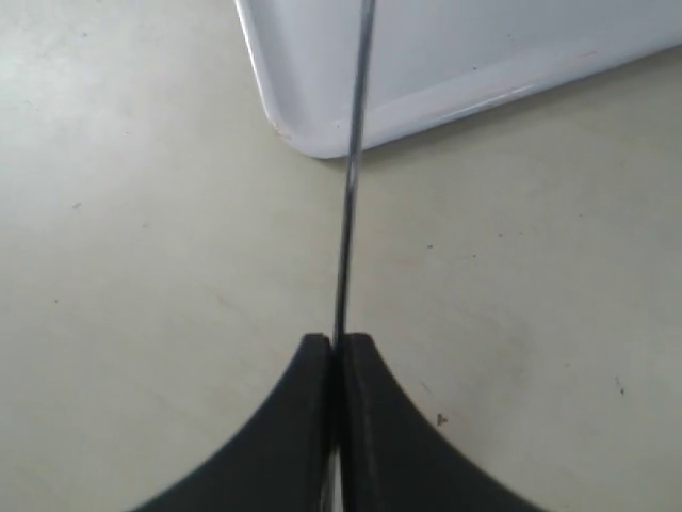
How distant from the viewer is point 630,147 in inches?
8.50

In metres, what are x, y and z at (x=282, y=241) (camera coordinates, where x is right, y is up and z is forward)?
(-0.026, -0.003, 0.245)

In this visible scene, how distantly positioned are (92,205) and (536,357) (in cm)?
22.2

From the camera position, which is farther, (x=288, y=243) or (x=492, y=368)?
(x=288, y=243)

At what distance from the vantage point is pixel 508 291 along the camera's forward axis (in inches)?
8.73

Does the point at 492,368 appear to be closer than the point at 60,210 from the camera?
Yes

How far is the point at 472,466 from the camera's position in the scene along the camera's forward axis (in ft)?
0.232

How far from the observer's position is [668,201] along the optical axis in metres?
0.211

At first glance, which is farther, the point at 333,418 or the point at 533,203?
the point at 533,203

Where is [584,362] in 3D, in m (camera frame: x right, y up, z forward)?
(0.099, -0.052, 0.214)

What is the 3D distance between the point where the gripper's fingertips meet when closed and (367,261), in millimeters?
118

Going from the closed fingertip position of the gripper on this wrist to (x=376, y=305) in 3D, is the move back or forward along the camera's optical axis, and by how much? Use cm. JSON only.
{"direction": "forward", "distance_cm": 11.3}

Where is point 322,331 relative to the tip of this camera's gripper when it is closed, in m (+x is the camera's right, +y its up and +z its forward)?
(-0.007, -0.012, 0.118)

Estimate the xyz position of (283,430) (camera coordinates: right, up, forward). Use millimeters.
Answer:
(-8, -29, 78)

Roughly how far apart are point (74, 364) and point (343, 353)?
210mm

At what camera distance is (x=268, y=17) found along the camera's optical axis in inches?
9.89

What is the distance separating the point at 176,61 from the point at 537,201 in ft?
0.604

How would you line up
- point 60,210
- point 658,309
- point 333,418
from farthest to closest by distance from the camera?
point 60,210, point 658,309, point 333,418

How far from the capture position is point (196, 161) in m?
0.257

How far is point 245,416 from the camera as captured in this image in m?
0.243

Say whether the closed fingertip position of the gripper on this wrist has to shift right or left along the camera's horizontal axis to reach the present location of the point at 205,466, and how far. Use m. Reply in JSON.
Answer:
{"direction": "left", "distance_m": 0.017}

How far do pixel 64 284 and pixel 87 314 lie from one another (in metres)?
0.020

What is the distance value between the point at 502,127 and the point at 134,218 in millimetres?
179

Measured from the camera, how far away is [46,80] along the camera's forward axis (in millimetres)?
278

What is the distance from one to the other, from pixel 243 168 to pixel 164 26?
0.085m

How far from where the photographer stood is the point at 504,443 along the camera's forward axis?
8.57 inches

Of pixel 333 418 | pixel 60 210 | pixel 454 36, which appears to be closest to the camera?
pixel 333 418
